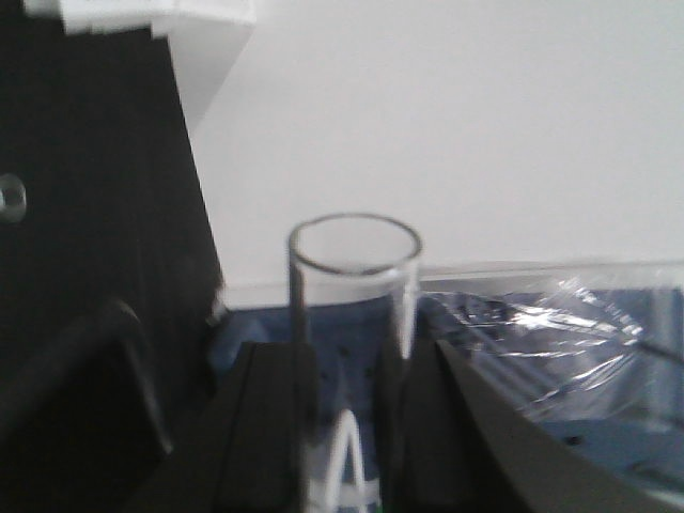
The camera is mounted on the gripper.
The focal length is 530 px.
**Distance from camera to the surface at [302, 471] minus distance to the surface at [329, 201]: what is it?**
-0.57 meters

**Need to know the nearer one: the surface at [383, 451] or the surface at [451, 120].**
The surface at [383, 451]

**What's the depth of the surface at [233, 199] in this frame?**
0.68 meters

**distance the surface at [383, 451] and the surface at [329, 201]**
0.57 meters

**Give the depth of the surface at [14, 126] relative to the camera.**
0.42 meters

